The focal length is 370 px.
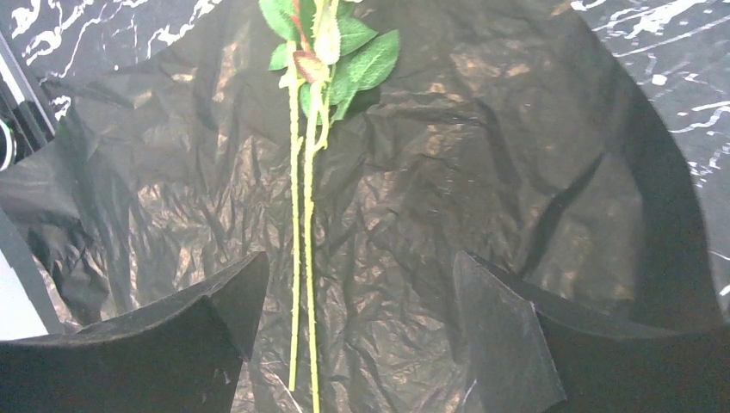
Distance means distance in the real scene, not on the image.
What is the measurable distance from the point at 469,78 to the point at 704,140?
0.505 ft

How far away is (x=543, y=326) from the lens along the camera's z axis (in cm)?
8.1

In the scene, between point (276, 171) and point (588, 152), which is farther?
point (276, 171)

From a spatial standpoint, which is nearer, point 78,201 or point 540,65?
point 540,65

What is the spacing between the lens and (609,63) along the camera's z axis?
0.791 ft

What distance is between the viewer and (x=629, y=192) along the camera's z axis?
20.6 cm

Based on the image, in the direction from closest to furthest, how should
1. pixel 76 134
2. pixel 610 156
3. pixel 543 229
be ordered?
pixel 610 156 < pixel 543 229 < pixel 76 134

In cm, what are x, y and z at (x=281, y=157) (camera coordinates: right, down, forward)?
(-7.0, -4.4, 31.0)

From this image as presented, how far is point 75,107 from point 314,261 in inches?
11.58

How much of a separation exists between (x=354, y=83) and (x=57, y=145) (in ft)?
1.063

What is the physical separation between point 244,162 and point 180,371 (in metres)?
0.253

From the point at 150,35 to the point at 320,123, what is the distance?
19.5 centimetres

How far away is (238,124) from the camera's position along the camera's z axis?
0.318 metres

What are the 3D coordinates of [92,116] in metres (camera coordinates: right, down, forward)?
(-0.269, -0.092, 0.364)

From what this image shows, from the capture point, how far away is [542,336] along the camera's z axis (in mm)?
82

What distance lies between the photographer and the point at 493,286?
112 millimetres

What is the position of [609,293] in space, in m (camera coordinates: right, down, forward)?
(0.137, 0.047, 0.207)

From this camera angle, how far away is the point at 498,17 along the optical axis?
0.853 ft

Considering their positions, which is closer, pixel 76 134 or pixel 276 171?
pixel 276 171

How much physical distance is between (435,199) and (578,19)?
15.3cm

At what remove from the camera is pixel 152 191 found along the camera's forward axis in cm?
35.2

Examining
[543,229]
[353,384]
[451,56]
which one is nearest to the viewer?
[543,229]

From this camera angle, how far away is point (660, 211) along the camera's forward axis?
194mm
